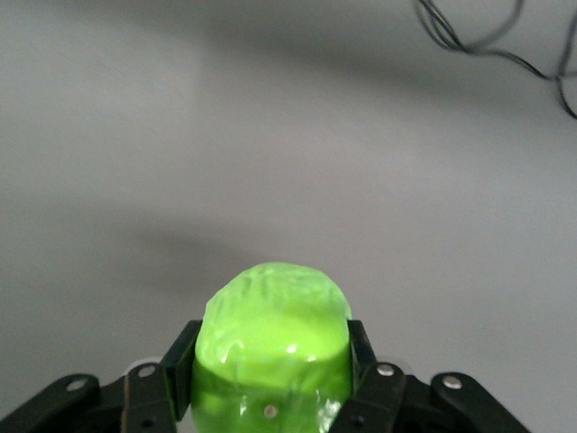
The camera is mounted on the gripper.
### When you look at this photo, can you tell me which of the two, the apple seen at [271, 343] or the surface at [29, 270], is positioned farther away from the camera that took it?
the surface at [29, 270]

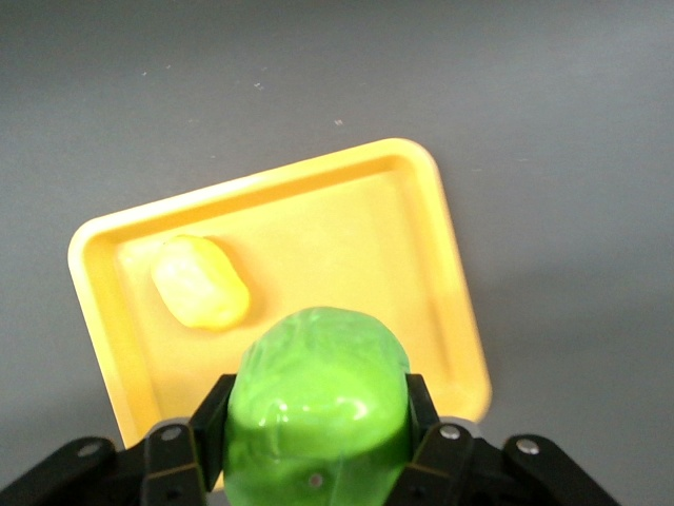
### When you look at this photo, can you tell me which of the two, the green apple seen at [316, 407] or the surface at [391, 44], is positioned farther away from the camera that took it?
the surface at [391, 44]

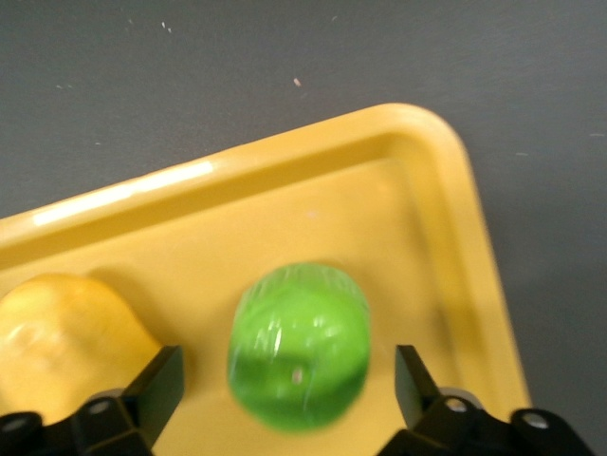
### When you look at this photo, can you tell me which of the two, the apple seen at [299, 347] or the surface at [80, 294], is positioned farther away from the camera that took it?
the surface at [80, 294]

